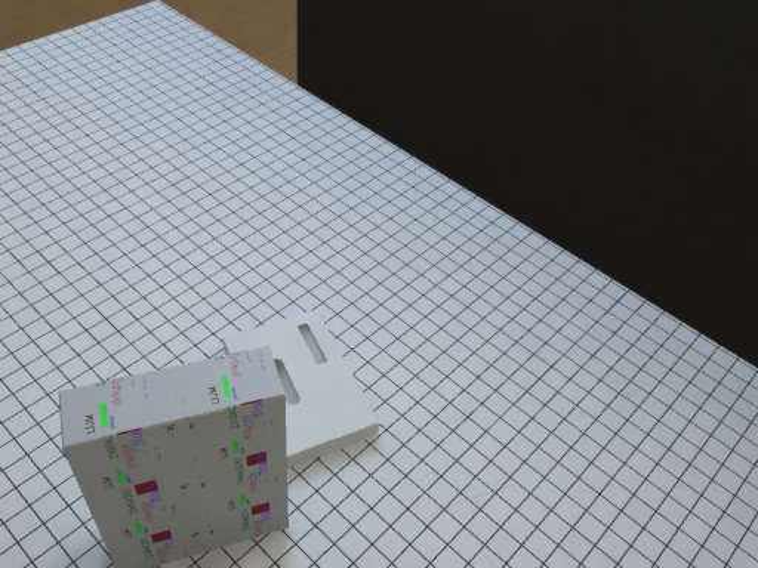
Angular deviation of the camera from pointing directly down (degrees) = 44
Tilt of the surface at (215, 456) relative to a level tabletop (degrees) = 90
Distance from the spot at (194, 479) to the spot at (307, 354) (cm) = 16
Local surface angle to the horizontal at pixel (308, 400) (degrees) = 1
